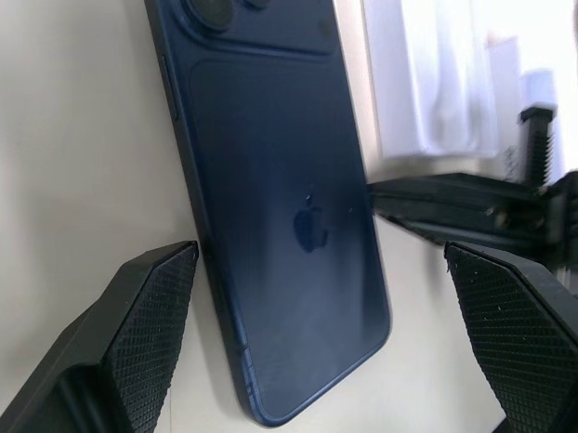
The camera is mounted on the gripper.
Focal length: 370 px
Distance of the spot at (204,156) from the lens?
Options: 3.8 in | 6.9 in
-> 3.8 in
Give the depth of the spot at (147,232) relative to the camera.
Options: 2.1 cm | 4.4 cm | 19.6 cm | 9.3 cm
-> 9.3 cm
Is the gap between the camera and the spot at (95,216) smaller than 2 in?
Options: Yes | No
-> No
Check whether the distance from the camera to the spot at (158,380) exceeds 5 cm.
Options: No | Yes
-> Yes
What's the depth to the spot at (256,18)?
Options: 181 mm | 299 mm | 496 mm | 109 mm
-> 109 mm
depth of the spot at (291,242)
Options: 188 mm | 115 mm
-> 115 mm
